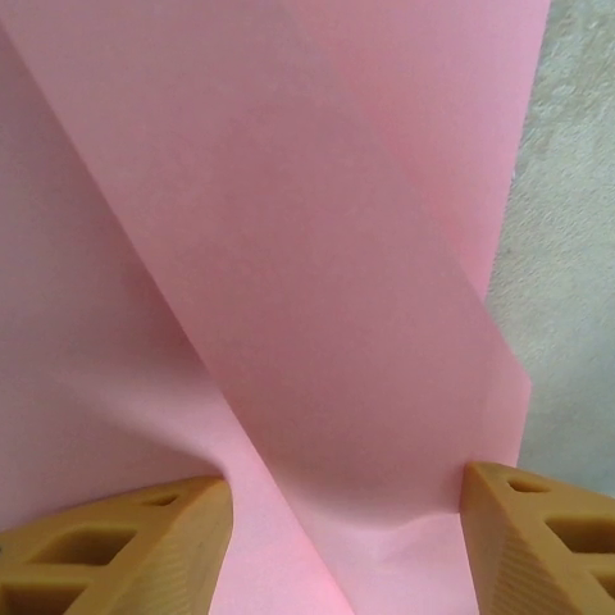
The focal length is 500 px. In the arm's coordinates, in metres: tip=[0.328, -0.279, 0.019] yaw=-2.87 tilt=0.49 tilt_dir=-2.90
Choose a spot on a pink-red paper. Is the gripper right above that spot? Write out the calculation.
Pink-red paper: pixel (305, 201)
Going straight down, the gripper lands at: (334, 486)
Error right in the image ≈ -0.004 m
Error up in the image ≈ 0.054 m
Image right, in the arm's axes = (cos(yaw), sin(yaw)) = (cos(-2.87), sin(-2.87)) = (-0.963, -0.268)
Image up, in the arm's axes = (-sin(yaw), cos(yaw)) = (0.268, -0.963)
Move = error right * image right + error up * image up = -0.004 * (-0.963, -0.268) + 0.054 * (0.268, -0.963) = (0.018, -0.051) m
Goal = tip + move = (0.328, -0.279) + (0.018, -0.051) = (0.346, -0.330) m
Length of the move = sqrt(0.018^2 + (-0.051)^2) = 0.054 m
Lined up (within 0.02 m)? 0.054 >= 0.02, so no
